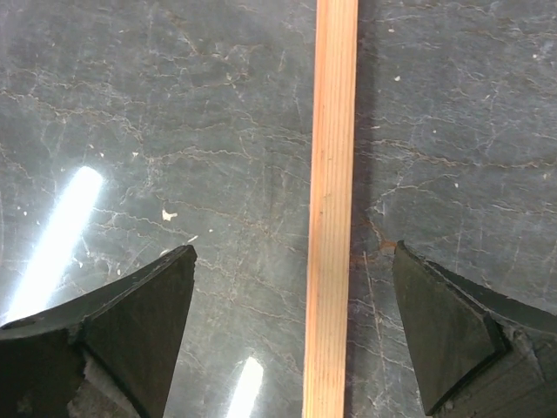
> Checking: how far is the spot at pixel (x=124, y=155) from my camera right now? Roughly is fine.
About 247 mm
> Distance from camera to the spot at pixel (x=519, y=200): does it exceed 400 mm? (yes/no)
No
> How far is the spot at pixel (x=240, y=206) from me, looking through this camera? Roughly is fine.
About 220 mm
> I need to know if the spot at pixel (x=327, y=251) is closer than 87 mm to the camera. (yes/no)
No
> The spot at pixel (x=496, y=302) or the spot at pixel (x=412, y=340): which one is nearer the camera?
The spot at pixel (x=496, y=302)
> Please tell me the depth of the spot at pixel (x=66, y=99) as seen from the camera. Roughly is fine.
About 264 mm
